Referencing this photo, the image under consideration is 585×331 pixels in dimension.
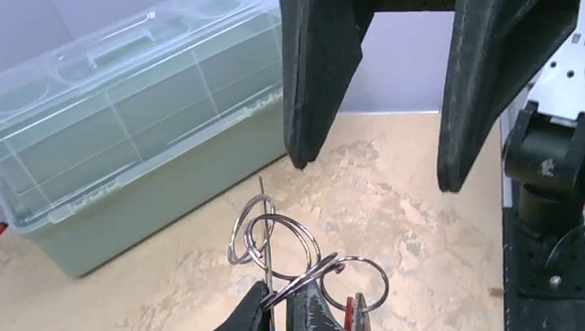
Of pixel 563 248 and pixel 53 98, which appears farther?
pixel 53 98

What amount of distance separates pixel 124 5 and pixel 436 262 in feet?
2.179

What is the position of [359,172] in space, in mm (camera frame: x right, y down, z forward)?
(93, 11, 676)

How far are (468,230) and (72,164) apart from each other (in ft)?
1.483

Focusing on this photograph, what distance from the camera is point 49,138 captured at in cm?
53.7

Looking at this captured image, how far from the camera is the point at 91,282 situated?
0.619m

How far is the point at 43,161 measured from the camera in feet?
1.771

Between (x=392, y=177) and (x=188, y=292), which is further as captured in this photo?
(x=392, y=177)

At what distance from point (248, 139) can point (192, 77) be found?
4.56 inches

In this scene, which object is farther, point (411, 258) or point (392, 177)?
point (392, 177)

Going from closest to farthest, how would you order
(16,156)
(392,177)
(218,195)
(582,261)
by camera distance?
(582,261)
(16,156)
(392,177)
(218,195)

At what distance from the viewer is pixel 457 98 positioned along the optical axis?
117 millimetres

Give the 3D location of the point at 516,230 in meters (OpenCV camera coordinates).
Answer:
(0.242, 0.070, 0.516)

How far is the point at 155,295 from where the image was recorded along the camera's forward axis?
1.899ft

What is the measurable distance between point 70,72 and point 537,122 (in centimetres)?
51.0

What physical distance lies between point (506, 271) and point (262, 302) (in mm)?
440

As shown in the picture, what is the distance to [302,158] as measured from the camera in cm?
14.2

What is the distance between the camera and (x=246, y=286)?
1.842 ft

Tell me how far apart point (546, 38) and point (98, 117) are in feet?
1.644

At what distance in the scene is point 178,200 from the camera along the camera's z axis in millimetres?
653

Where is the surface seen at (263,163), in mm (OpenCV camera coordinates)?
(-41, -1, 713)

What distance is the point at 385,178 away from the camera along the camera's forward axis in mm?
653

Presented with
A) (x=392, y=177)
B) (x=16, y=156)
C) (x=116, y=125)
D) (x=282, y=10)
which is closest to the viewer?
(x=282, y=10)
